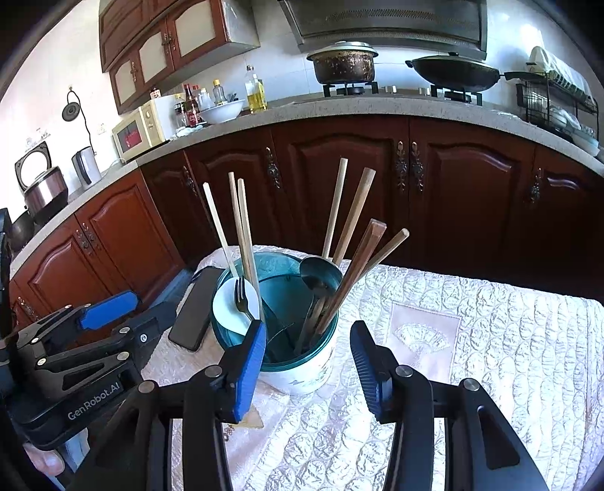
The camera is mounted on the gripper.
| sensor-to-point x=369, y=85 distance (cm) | 64.3 |
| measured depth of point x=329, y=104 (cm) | 49.5 |
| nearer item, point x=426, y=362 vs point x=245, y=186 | point x=426, y=362 |
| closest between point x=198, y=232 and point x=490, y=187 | point x=490, y=187 |
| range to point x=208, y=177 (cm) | 81.2 |
